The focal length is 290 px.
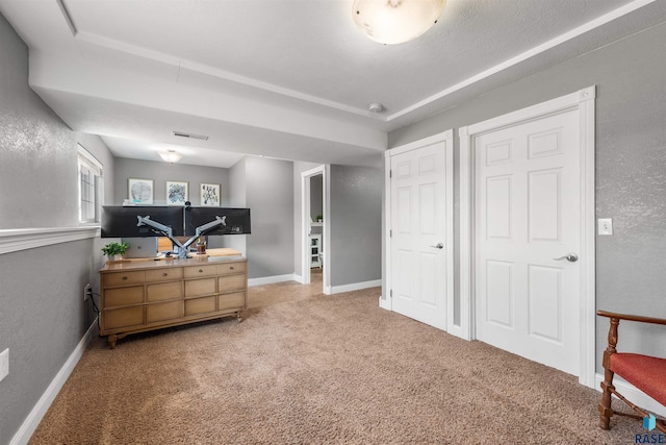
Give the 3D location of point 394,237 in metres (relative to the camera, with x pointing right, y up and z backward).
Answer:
(0.75, -0.18, -3.55)

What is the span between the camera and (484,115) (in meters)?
2.58

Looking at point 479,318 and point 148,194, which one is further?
point 148,194

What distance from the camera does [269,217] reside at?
17.6 ft

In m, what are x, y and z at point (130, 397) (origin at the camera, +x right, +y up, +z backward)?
(-1.29, -1.11, -1.86)

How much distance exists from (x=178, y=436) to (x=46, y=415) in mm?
882

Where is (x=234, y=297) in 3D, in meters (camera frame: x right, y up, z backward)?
(-1.09, -0.83, -3.25)

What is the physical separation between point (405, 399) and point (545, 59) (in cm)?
249

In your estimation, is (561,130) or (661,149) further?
(561,130)

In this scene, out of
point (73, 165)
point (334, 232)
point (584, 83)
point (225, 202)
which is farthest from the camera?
point (225, 202)

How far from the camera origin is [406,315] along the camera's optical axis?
343 centimetres

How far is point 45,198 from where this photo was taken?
6.59 feet

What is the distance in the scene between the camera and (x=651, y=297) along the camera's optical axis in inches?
67.4

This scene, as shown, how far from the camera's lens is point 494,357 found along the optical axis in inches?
93.5

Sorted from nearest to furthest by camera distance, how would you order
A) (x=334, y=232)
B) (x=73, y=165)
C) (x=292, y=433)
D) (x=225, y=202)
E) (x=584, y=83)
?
(x=292, y=433) < (x=584, y=83) < (x=73, y=165) < (x=334, y=232) < (x=225, y=202)

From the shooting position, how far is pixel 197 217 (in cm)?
338

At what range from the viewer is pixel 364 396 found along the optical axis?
187 cm

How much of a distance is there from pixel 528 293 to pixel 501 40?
186 cm

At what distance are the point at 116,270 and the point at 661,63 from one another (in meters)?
4.17

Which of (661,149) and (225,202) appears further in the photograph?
(225,202)

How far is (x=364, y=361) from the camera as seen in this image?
2350 mm

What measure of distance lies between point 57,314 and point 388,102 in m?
3.14

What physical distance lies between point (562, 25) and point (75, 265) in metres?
3.87
